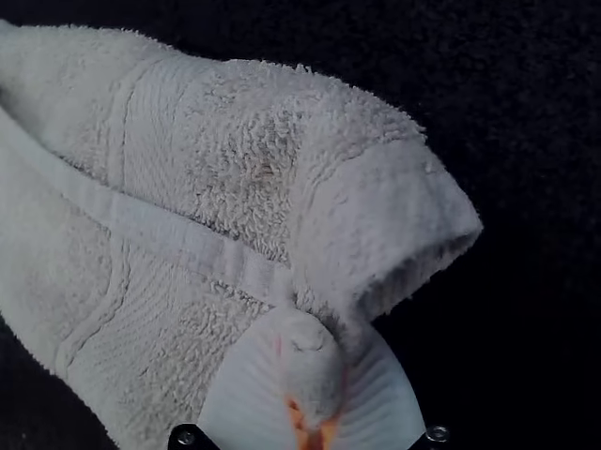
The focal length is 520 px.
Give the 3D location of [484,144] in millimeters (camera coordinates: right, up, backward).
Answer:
(37, 19, -101)

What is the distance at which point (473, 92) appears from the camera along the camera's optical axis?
4.01 inches

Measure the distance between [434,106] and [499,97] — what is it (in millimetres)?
15

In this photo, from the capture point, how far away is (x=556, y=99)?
9.3 centimetres

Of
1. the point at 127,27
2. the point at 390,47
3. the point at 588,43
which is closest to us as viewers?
the point at 588,43

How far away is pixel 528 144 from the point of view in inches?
3.78

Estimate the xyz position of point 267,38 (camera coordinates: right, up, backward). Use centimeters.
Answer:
(-1.1, 5.1, -12.7)

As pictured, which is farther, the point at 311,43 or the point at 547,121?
the point at 311,43

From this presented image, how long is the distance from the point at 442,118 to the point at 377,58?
2.2 cm

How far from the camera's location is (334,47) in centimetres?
11.8

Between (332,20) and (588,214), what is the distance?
0.076 metres

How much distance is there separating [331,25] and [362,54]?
1.2cm

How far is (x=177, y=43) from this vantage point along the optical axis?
0.143 m

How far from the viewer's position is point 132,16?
6.10 inches

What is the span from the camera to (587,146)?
90 millimetres

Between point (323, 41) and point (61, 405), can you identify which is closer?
point (323, 41)

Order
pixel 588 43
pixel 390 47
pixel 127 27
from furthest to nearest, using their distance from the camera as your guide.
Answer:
pixel 127 27 → pixel 390 47 → pixel 588 43

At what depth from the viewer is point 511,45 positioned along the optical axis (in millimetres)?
98

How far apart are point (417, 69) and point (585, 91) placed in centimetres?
3.9

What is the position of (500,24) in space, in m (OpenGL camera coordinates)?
(0.043, 0.047, -0.099)

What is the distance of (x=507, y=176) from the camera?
9.8cm

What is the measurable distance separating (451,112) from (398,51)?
0.065ft
